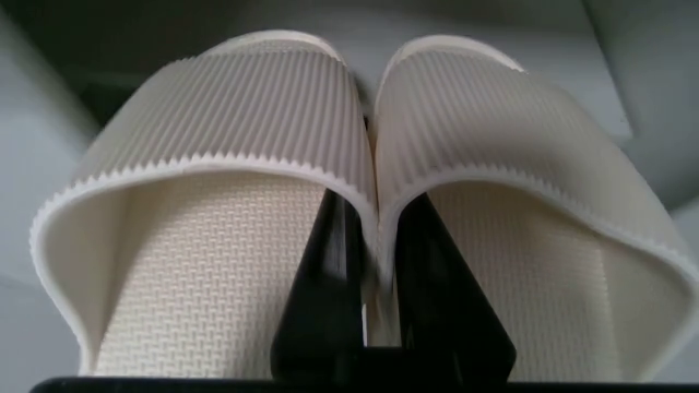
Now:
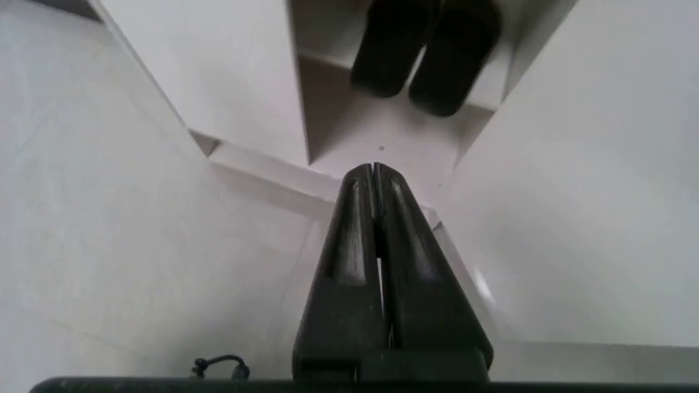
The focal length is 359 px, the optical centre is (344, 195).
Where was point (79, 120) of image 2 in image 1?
out of view
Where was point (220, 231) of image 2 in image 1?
out of view
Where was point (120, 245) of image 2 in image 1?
out of view
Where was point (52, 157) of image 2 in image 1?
out of view
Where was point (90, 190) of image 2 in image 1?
out of view
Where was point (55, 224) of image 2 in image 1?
out of view
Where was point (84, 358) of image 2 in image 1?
out of view
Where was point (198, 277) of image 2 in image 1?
out of view
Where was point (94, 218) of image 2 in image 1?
out of view
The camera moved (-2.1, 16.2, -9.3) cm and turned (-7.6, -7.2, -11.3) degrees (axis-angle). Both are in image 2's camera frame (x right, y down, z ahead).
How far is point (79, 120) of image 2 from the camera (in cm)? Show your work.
Same point in image 1: out of view, so can't triangulate
Depth ≈ 92.6 cm
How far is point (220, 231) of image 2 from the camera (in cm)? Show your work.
Same point in image 1: out of view, so can't triangulate
Depth ≈ 79.8 cm
